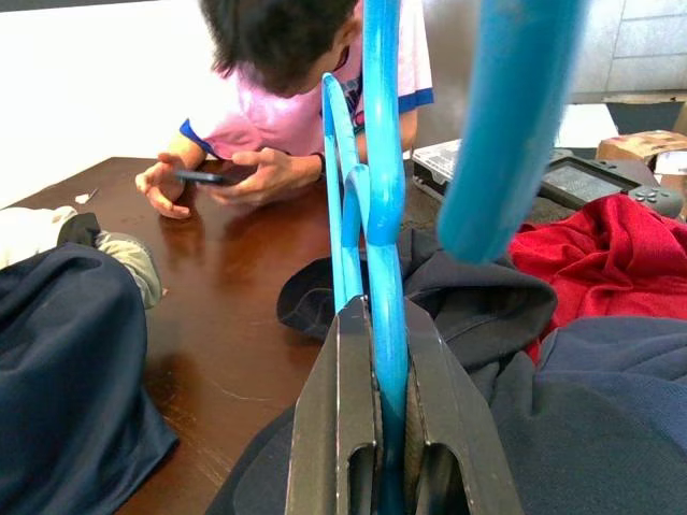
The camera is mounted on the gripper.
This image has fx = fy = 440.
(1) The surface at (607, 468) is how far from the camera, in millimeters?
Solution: ~168 mm
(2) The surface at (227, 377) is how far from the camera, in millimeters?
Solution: ~365 mm
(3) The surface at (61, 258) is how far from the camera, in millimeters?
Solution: ~318 mm
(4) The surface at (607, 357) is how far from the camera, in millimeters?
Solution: ~251 mm
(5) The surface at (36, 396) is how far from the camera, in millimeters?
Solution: ~242 mm
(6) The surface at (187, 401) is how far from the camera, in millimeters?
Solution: ~352 mm
